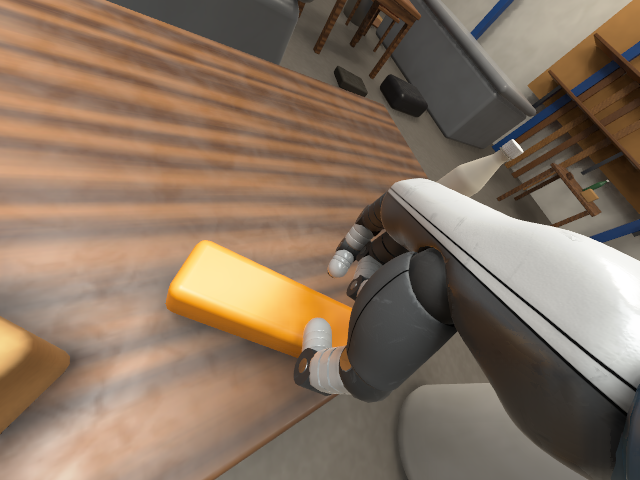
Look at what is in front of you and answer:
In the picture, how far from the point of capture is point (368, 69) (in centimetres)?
334.9

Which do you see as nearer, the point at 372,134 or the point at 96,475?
the point at 96,475

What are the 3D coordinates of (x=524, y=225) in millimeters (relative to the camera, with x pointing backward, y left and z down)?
(-79, -66, -5)

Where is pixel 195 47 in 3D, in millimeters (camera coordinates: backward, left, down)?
(-434, 219, -339)

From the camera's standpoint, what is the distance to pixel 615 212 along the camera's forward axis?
4286 mm

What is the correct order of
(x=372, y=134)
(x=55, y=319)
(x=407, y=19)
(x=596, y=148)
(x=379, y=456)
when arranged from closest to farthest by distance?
(x=55, y=319) < (x=372, y=134) < (x=379, y=456) < (x=407, y=19) < (x=596, y=148)

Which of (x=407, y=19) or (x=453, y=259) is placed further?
(x=407, y=19)

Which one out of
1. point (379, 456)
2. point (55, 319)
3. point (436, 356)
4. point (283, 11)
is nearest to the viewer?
point (55, 319)

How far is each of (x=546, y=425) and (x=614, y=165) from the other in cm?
641.0

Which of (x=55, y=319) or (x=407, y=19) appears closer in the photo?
(x=55, y=319)

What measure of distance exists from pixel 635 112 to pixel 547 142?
1.03 m

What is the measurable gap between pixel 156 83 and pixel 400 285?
439 millimetres

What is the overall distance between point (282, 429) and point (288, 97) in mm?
559

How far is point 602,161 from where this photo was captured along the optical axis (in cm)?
402.6

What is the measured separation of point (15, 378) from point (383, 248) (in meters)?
0.23

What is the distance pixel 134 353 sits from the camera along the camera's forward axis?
0.21m

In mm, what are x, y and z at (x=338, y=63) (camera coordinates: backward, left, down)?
(-2872, -216, -2060)

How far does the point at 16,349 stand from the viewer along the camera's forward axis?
11.4cm

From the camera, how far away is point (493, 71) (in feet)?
10.35

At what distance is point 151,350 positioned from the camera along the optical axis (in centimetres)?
21.4

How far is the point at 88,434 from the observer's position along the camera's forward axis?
0.574 feet

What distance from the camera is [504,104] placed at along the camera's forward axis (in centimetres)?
344.1

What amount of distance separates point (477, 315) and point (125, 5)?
1.26 meters
